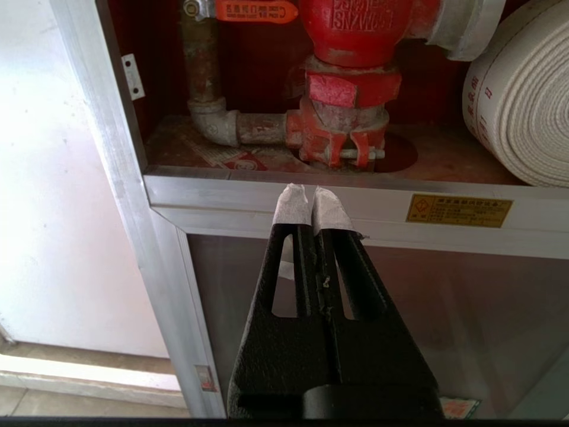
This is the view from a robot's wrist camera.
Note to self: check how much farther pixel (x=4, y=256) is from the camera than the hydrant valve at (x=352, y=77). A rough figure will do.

49 cm

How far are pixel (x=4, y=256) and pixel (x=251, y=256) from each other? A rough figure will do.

71 cm

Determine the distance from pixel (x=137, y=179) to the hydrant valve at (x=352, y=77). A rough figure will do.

23 cm

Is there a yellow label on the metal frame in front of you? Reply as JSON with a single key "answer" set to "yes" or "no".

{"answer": "yes"}

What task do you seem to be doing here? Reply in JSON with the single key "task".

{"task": "reaching toward the equipment inside a fire hydrant cabinet"}

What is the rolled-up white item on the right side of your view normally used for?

It is a fire hose, normally used to carry water to put out fires.

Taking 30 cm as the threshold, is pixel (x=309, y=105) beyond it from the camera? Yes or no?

yes

